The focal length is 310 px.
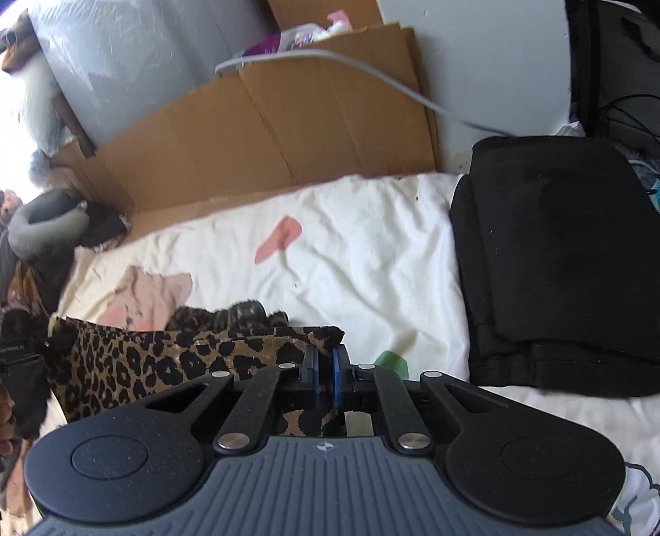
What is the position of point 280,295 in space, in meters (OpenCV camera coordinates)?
(-0.051, 0.017, 0.329)

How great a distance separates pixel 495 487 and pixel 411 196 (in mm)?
350

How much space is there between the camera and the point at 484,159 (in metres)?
0.31

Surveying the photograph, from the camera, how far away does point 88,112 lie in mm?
496

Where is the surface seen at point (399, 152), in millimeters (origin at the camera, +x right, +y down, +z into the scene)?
(98, -175, 390)

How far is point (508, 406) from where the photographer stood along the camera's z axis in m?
0.07

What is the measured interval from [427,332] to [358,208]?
0.18 metres

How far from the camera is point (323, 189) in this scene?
0.41 meters

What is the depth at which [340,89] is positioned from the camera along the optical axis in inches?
13.08

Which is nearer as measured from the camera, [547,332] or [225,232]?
[547,332]

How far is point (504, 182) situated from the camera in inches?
10.77

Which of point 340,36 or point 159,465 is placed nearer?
point 159,465

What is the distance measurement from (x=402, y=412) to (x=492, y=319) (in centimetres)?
18.4

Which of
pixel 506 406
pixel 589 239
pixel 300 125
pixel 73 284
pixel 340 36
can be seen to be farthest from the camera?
pixel 73 284

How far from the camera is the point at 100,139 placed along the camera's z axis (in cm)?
55.9

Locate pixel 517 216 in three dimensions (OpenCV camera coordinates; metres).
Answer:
(0.176, -0.059, 0.244)

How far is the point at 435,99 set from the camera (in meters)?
0.32

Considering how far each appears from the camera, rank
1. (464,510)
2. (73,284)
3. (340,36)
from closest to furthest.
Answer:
(464,510) → (340,36) → (73,284)

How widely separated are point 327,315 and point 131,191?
2.226 ft

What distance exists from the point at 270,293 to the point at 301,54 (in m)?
0.28

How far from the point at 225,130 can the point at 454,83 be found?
1.159 feet

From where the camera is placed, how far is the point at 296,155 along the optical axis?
0.45 meters
